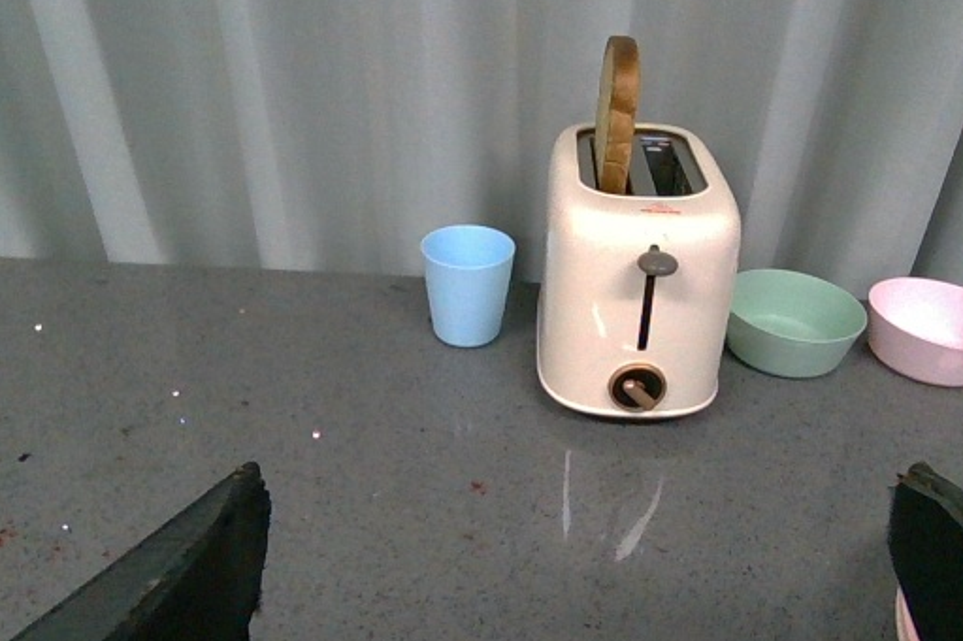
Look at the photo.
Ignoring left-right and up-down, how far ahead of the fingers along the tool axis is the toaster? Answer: 339 mm
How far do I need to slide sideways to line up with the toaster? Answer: 73 mm to the right
